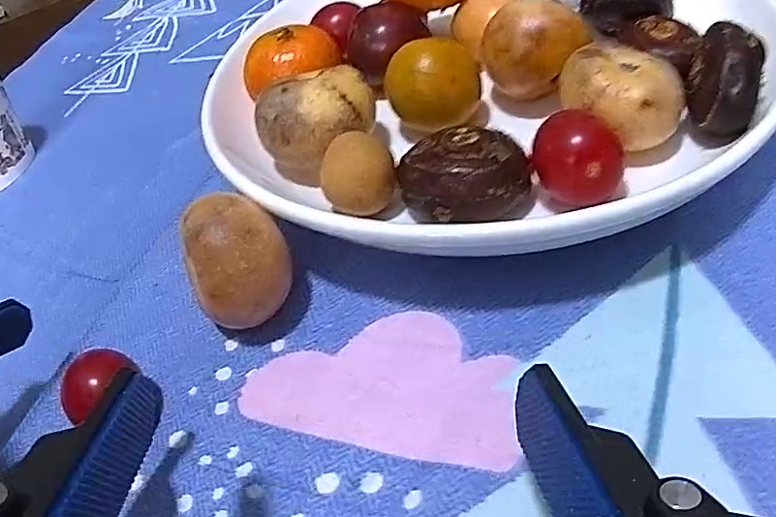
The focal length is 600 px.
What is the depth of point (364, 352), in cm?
18.2
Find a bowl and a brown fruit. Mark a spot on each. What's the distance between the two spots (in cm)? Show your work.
Bowl: pixel (760, 132), depth ≈ 14.2 cm
Brown fruit: pixel (236, 259), depth ≈ 17.7 cm
Gap in the image plane ≈ 15.9 cm
Depth gap = 17.7 − 14.2 = 3.5 cm
Distance = √(gap in the image plane² + depth gap²) = √(15.9² + 3.5²) = 16.3 cm
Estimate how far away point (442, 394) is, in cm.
16.2
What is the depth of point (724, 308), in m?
0.149
